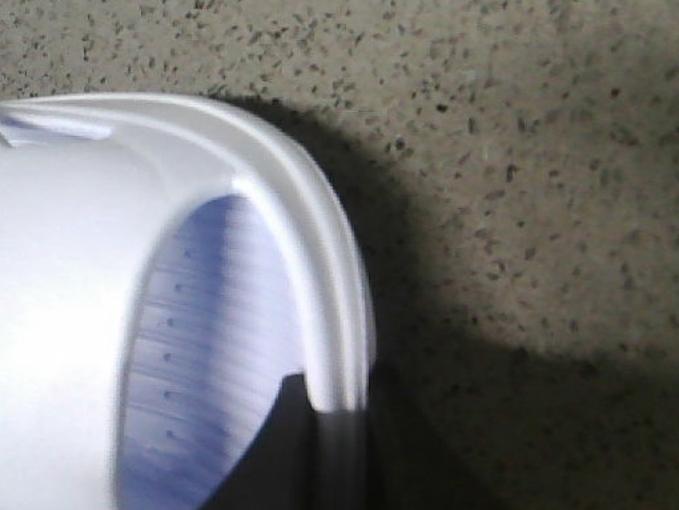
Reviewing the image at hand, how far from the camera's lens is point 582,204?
0.128 metres

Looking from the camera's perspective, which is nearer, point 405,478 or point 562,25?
point 405,478

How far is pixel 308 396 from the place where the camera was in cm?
10.2

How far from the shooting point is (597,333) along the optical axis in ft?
0.410

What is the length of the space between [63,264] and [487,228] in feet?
0.283

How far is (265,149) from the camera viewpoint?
0.130 metres

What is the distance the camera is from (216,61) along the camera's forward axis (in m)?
0.171

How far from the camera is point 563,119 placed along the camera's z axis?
13.0 centimetres

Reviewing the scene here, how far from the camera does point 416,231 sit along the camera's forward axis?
143mm

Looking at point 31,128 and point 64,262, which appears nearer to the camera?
point 64,262

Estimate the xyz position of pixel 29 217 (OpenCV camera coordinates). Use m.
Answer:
(-0.064, -0.008, 0.136)

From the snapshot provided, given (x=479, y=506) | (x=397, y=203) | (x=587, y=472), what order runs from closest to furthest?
(x=479, y=506)
(x=587, y=472)
(x=397, y=203)

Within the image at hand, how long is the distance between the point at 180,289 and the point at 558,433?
82 millimetres

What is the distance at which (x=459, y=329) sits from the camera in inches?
5.39

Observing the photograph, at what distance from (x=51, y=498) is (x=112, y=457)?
0.060ft

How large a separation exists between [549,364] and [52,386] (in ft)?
0.315

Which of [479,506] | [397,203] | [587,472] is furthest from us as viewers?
[397,203]

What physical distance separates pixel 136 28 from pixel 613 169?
0.134 metres

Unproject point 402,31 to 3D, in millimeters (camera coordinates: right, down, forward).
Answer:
(14, -51, 147)

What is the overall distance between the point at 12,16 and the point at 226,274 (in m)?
0.134

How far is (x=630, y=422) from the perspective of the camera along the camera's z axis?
12.2 cm

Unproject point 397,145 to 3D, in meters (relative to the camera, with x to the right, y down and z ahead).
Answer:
(0.013, -0.025, 0.146)
